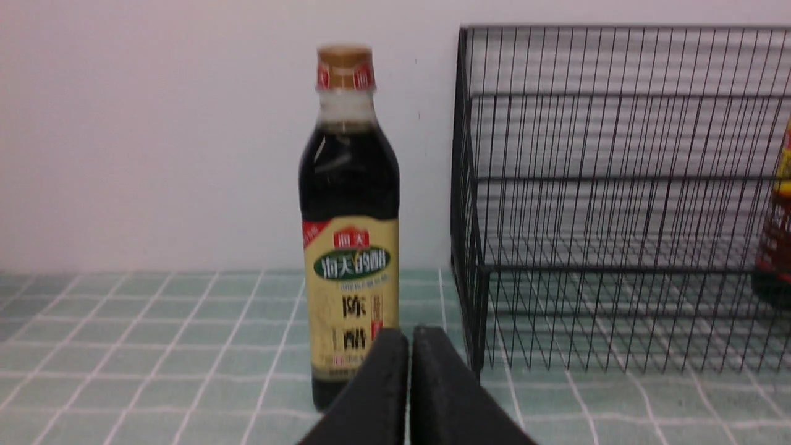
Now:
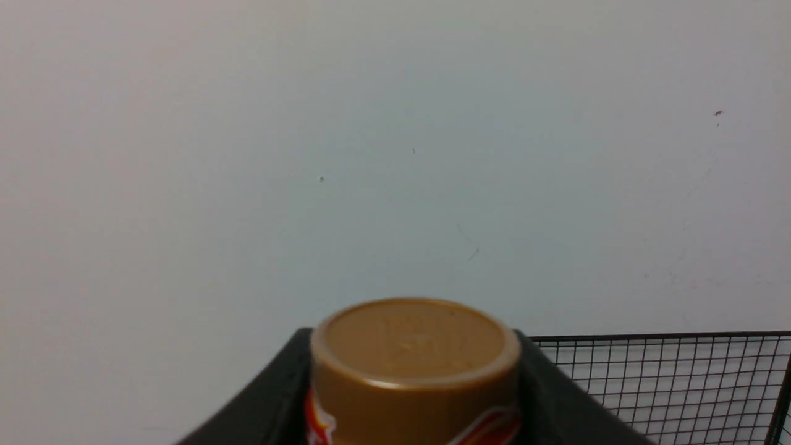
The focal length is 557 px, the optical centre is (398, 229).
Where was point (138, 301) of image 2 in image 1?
out of view
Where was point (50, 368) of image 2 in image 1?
[272, 27]
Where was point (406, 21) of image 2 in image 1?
out of view
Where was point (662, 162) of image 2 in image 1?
out of view
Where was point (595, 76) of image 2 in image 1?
out of view
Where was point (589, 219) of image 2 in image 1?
out of view
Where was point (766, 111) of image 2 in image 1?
out of view
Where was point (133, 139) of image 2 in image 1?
out of view
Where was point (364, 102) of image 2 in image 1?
out of view
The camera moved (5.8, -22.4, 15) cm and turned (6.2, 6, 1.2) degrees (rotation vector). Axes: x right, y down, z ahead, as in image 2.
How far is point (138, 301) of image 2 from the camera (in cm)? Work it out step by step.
Match in image 1: out of view, so can't triangulate
Depth by eye ≈ 37.3 cm
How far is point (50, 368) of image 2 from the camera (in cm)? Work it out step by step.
Match in image 1: (272, 27)
Lens distortion: small
Corrected for the turn = (272, 27) rotated by (-6.2, -6, -1.2) degrees = (211, 91)
Disparity in y = 91 − 368 = -277 px
Pixels from centre = 91 − 229 = -138 px
Depth = (focal length × move down − pixels from centre × move ahead) ÷ disparity = (557 × (-22.4) − (-138) × 15) ÷ (-277) = (-12476.8 − (-2070)) ÷ (-277) = -10406.8 ÷ (-277) = 37.6 cm
